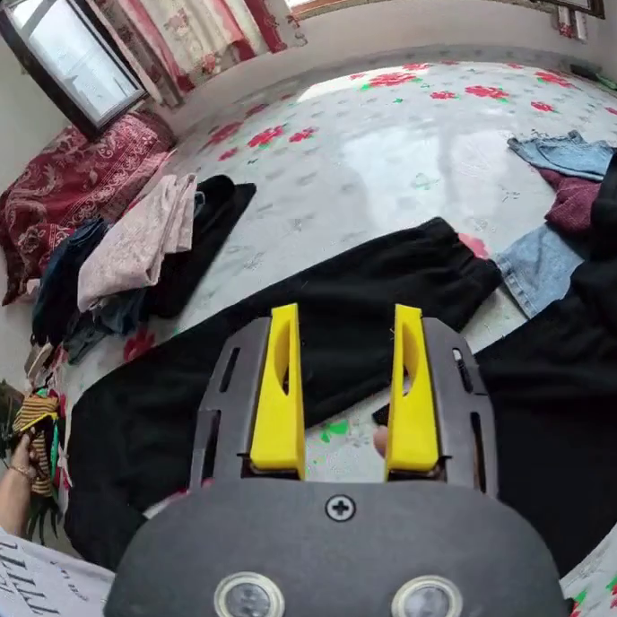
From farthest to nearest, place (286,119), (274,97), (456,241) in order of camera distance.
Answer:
(274,97)
(286,119)
(456,241)

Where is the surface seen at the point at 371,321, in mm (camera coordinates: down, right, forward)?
(18, 86, 337)

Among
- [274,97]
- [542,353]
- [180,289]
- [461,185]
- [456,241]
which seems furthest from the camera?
[274,97]

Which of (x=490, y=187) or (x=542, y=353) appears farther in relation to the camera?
(x=490, y=187)

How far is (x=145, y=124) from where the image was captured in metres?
1.19

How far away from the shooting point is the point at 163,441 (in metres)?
0.36

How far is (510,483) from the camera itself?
0.595 ft

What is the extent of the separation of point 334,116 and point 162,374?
900 millimetres

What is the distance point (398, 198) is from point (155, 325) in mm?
599

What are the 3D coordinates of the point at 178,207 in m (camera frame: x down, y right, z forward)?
(-0.204, -0.270, 0.459)

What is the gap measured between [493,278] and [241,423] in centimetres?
34.0

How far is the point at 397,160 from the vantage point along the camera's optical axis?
490mm

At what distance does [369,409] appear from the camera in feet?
0.96

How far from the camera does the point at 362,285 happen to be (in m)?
0.36

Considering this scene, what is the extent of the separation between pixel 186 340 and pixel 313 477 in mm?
305

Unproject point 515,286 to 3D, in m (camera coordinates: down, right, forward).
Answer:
(-0.032, 0.279, 0.269)

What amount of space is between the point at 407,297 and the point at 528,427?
0.23m

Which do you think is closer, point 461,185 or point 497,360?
point 497,360

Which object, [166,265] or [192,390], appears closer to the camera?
[192,390]

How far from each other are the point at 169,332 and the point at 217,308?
0.471 ft

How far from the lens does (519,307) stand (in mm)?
265

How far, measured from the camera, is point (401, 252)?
348mm

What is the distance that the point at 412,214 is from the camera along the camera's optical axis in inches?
15.94
